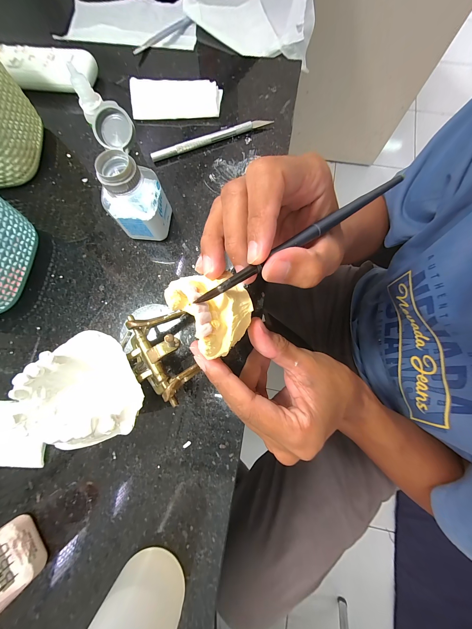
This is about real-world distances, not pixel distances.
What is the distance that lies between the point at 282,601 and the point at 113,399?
12.13 inches

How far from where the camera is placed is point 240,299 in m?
0.13

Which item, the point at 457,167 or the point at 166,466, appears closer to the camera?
the point at 166,466

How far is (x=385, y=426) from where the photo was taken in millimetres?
200

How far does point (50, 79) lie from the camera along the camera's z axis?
251 millimetres

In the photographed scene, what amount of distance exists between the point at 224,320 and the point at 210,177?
18.6 centimetres

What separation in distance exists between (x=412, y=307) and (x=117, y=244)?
0.33m

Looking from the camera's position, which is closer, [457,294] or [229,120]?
[457,294]

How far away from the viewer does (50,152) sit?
24.8cm

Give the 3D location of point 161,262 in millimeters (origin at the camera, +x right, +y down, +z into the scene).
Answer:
(-73, -51, 214)

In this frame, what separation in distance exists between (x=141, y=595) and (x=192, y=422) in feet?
0.31

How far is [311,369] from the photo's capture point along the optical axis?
0.16 metres

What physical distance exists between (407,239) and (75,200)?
40.6 cm

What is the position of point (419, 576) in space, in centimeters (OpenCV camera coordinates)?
(66.0, 94.1, 77.9)

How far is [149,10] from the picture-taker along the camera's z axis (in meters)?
0.32

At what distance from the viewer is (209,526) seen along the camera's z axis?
0.16 meters

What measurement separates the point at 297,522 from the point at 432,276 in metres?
0.34

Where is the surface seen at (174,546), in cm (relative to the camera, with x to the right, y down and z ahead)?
(-4.5, 17.1, 16.0)

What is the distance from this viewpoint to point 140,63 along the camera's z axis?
275 millimetres

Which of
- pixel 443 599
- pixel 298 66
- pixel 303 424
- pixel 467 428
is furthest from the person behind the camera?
pixel 443 599

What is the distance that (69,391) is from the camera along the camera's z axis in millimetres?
140

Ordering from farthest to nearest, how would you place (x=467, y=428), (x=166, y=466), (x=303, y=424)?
1. (x=467, y=428)
2. (x=166, y=466)
3. (x=303, y=424)

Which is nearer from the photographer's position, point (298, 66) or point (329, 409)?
point (329, 409)
